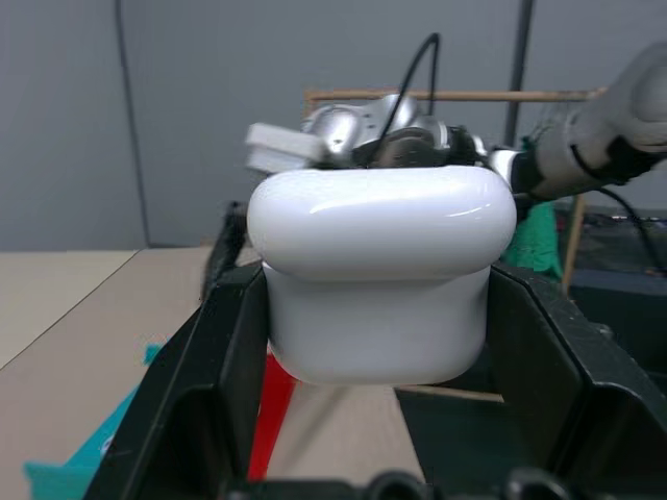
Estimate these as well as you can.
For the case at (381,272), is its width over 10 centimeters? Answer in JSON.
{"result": false}
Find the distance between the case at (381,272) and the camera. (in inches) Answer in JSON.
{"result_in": 3.2}
